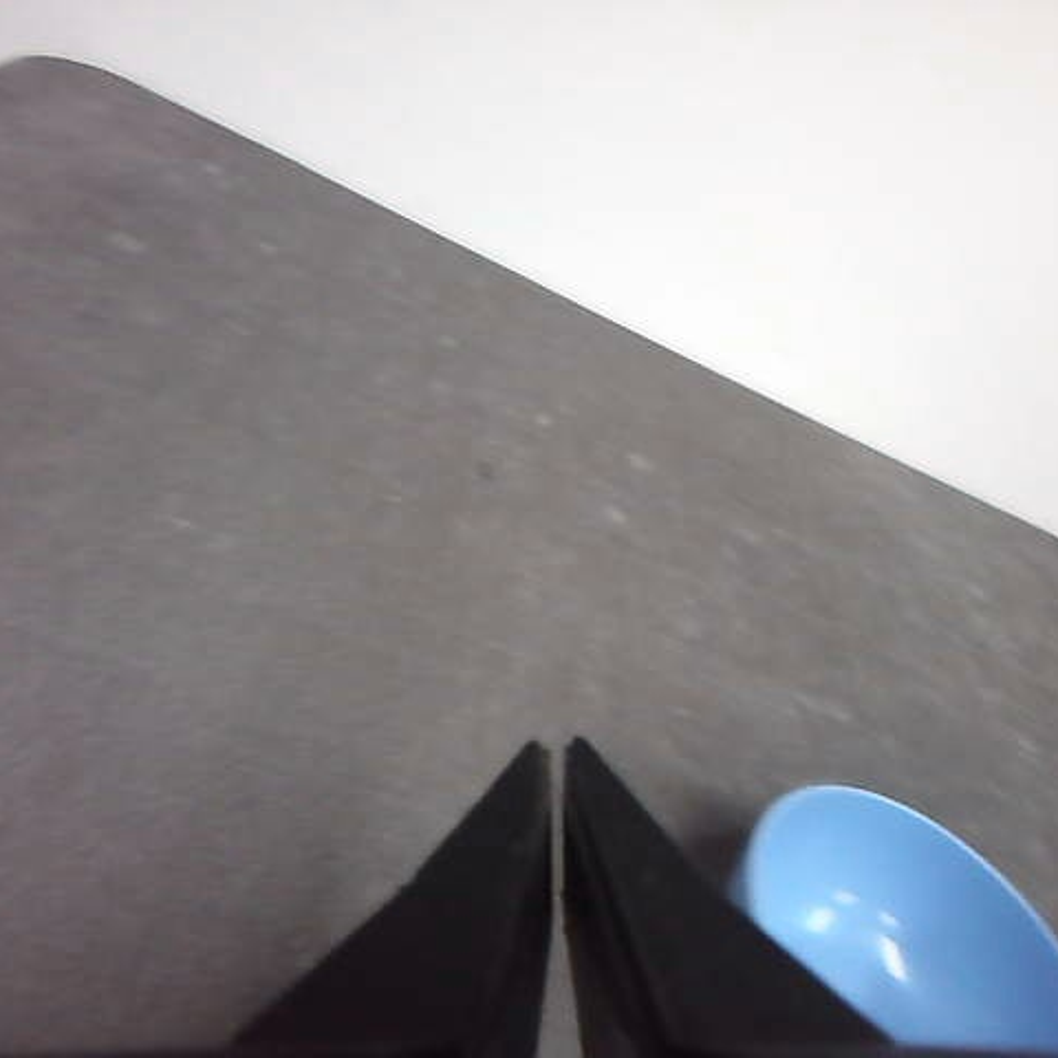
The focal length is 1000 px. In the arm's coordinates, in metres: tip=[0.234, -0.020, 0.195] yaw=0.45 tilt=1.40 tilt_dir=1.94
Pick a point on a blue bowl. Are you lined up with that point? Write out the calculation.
Blue bowl: at (918, 926)
Spot straight below the gripper: below the image
Error right in the image ≈ 0.211 m
Error up in the image ≈ 0.145 m
Image right, in the arm's axes = (cos(yaw), sin(yaw)) = (cos(0.45), sin(0.45)) = (0.900, 0.435)
Image up, in the arm's axes = (-sin(yaw), cos(yaw)) = (-0.435, 0.900)
Move = error right × image right + error up × image up = 0.211 × (0.900, 0.435) + 0.145 × (-0.435, 0.900) = (0.127, 0.222) m
Target = tip + move = (0.234, -0.020) + (0.127, 0.222) = (0.361, 0.202) m
Distance to move = √(0.127² + 0.222²) = 0.256 m
Lined up (within 0.02 m)? 0.256 ≥ 0.02, so no
